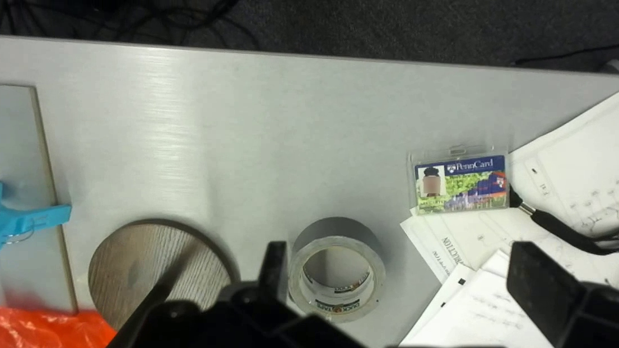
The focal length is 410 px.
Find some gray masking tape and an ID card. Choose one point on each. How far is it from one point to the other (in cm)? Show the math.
Gray masking tape: pixel (326, 297), depth ≈ 46.3 cm
ID card: pixel (460, 185), depth ≈ 42.3 cm
Difference across the image ≈ 18.6 cm
Depth difference = 46.3 − 42.3 = 4.0 cm
Straight-line distance = √(difference across the image² + depth difference²) = √(18.6² + 4.0²) = 19.0 cm
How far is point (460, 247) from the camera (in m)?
0.456
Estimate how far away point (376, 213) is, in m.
0.448
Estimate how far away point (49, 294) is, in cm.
50.2
